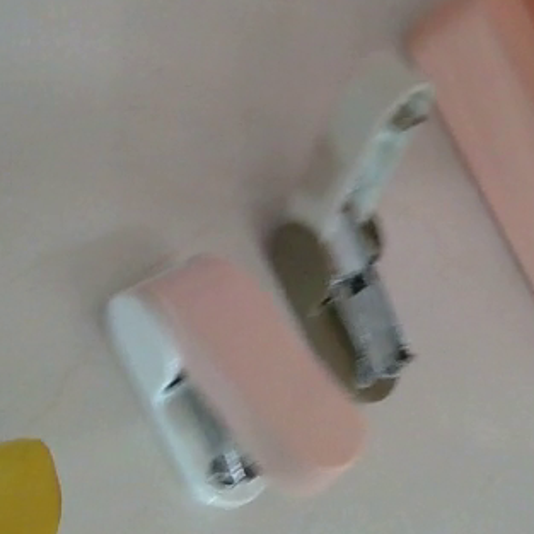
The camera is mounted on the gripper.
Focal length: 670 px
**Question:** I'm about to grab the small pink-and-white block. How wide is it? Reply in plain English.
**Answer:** A gripper closing on the small pink-and-white block needs an opening of about 4.5 cm.

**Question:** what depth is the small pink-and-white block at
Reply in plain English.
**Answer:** The camera sees the small pink-and-white block at a depth of 15.4 cm.

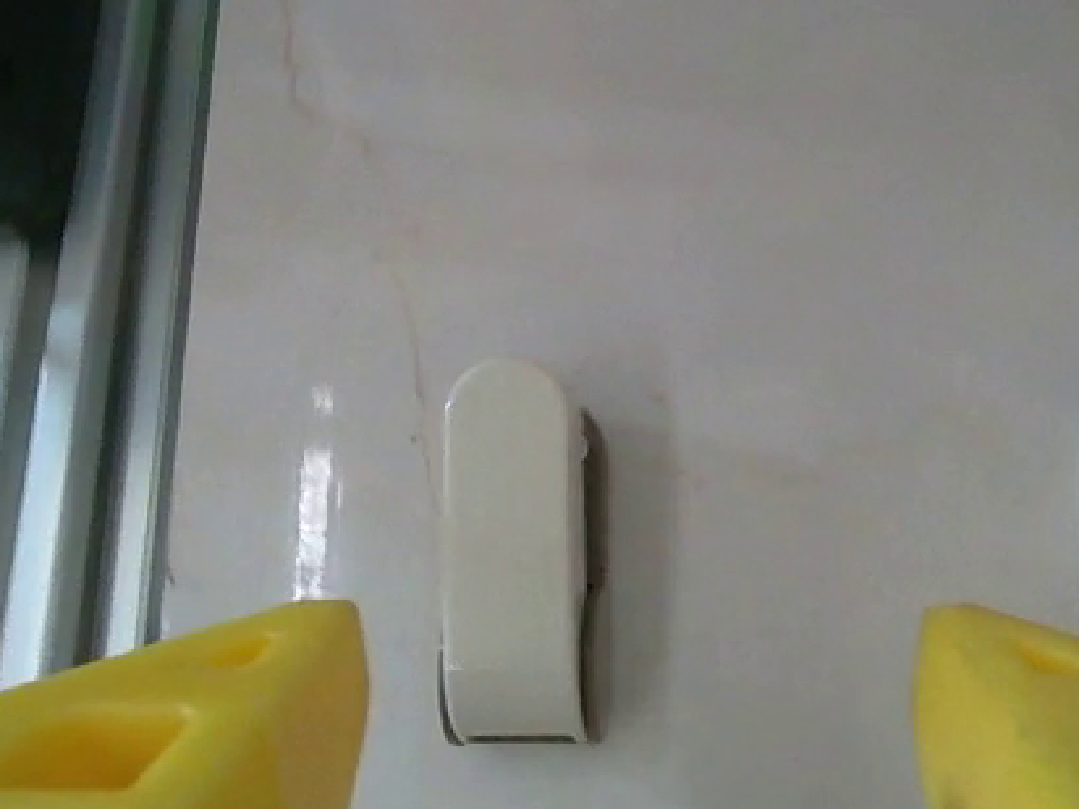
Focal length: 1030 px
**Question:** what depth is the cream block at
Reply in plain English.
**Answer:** The camera sees the cream block at a depth of 17.8 cm.

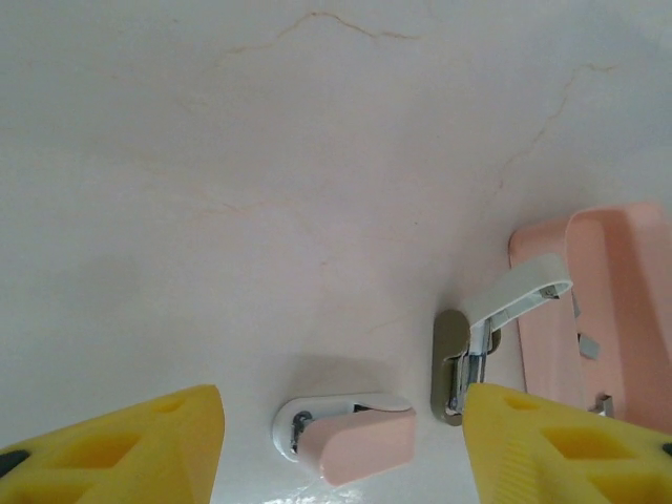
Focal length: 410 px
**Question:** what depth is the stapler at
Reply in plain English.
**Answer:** The camera sees the stapler at a depth of 19.4 cm.

